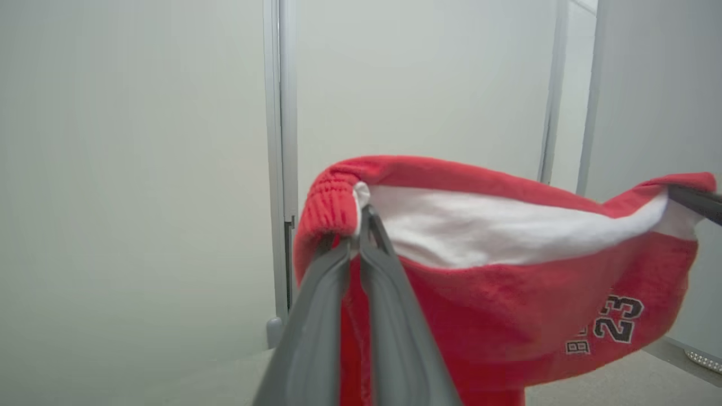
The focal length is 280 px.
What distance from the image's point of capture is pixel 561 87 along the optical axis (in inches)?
41.50

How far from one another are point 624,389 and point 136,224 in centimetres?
84.1

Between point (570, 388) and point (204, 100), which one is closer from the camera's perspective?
point (570, 388)

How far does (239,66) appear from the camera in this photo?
568 mm

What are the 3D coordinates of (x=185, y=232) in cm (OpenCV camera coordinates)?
(-36.9, 8.1, 57.6)

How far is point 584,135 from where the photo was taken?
1015 mm

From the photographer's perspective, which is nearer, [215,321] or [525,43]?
[215,321]

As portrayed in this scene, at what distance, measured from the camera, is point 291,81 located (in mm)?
625

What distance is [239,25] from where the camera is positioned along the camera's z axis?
0.55 metres

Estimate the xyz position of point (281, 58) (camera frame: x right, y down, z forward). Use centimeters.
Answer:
(-17.4, -30.6, 61.1)

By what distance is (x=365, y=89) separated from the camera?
2.335ft

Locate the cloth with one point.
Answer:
[507, 299]

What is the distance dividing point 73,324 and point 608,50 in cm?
165.4

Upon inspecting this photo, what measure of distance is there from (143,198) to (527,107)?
4.041ft

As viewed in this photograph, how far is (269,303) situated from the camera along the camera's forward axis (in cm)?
69.9

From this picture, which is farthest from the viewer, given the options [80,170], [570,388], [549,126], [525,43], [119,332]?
[549,126]

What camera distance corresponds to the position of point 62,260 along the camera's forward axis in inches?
18.94

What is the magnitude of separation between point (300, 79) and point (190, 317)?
0.60m
